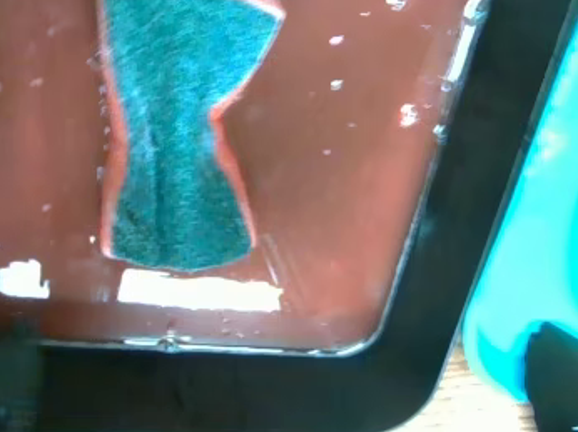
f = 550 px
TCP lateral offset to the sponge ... Left 2.5cm.
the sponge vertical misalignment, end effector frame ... Up 3.6cm.
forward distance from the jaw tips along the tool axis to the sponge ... 8.3cm.
